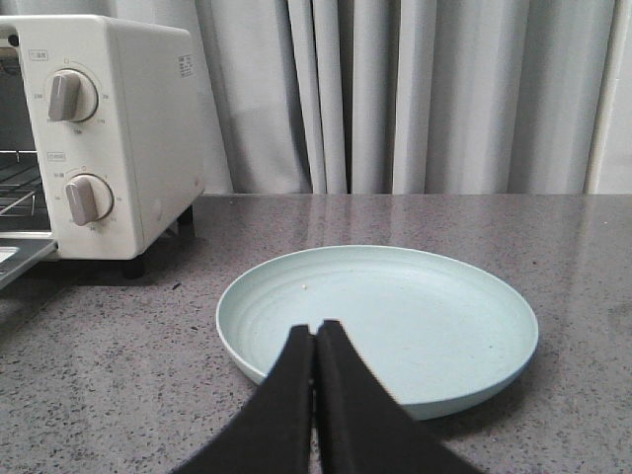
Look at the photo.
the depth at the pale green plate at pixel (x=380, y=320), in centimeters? 33.3 centimeters
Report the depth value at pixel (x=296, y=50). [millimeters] 633 millimeters
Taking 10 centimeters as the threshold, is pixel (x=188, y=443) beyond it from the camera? yes
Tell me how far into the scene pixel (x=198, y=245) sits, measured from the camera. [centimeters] 48.5 centimeters
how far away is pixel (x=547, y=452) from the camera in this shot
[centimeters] 22.9 centimeters
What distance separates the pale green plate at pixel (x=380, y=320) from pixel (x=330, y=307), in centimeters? 3.9 centimeters
